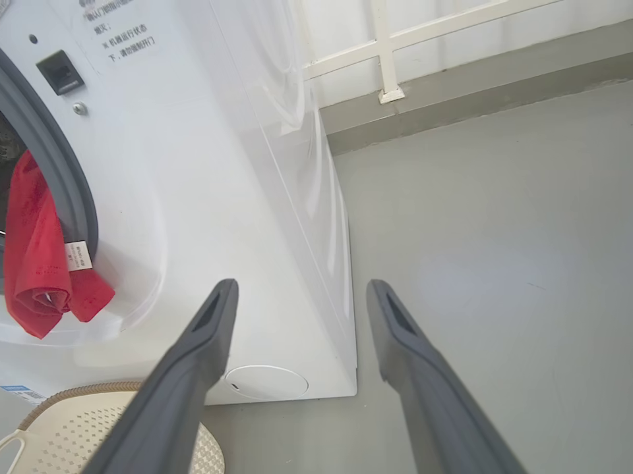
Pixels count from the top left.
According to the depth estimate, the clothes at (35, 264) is 224 millimetres from the camera.
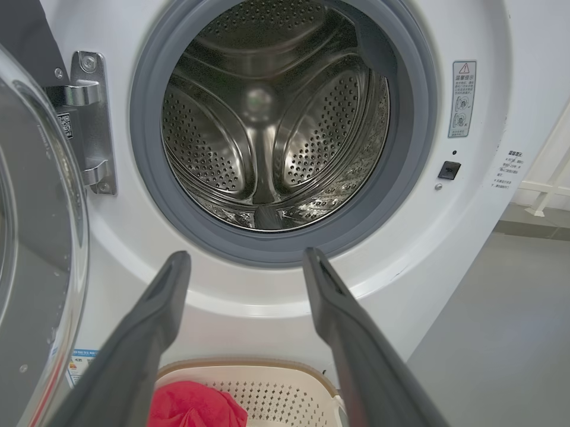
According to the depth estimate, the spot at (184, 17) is 216 millimetres from the camera.
